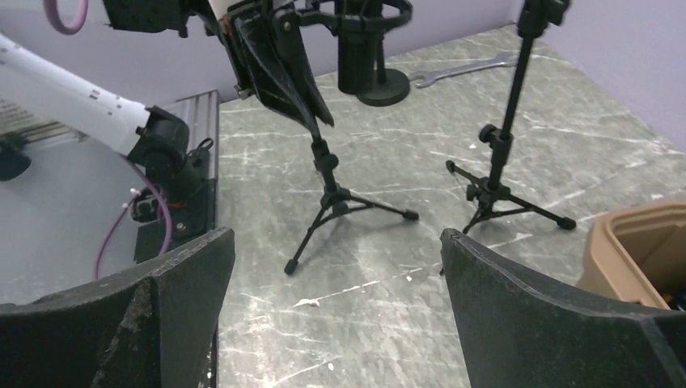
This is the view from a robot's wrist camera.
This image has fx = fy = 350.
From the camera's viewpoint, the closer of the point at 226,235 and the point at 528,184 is the point at 226,235.
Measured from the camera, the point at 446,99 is 26.3 inches away.
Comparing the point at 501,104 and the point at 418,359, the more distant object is the point at 501,104.
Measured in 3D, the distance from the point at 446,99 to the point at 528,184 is 9.3 inches.
